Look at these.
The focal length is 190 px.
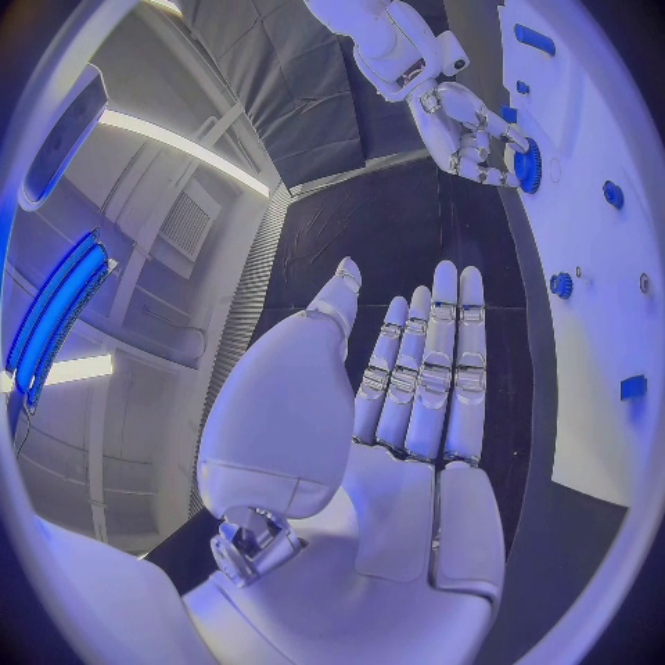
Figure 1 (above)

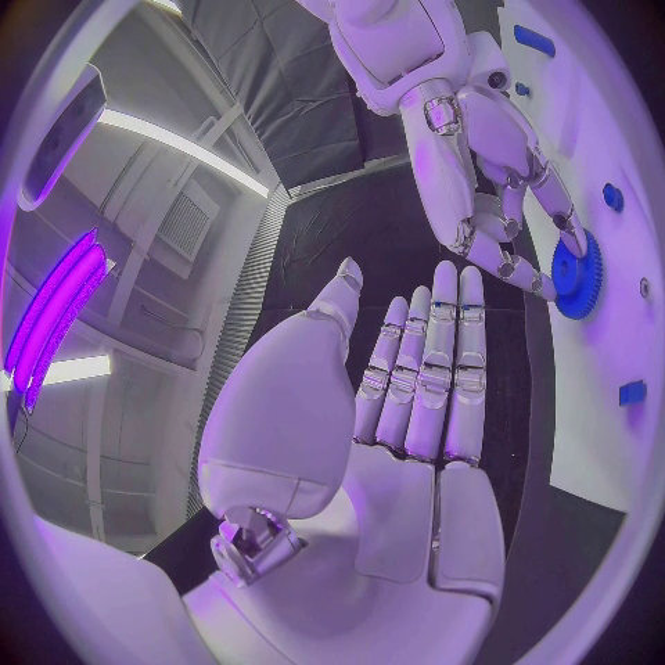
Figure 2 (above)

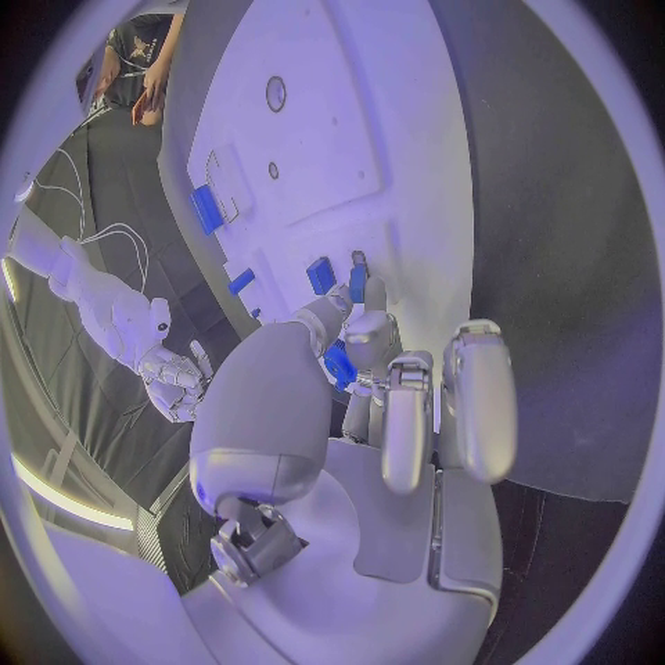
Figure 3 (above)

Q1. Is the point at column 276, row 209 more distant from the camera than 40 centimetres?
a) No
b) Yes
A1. a

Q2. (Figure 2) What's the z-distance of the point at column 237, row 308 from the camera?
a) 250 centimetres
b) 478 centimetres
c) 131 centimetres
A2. c

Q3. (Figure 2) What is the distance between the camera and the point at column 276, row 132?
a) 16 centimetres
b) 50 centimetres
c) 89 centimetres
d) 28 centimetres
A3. c

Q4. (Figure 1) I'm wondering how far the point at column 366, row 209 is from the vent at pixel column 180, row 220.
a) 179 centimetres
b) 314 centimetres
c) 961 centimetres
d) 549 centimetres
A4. a

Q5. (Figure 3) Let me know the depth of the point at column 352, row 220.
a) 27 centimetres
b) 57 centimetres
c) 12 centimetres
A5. c

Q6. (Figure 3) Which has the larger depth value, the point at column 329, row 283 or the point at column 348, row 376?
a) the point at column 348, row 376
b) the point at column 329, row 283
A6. a

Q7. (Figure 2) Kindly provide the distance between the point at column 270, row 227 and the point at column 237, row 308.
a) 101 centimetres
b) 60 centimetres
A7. b

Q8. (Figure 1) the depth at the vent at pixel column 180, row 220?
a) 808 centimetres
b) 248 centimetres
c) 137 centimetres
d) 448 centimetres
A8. c

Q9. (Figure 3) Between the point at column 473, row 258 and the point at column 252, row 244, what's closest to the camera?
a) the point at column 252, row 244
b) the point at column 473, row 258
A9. b

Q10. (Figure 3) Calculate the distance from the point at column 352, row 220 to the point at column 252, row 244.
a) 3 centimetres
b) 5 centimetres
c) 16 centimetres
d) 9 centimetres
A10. c

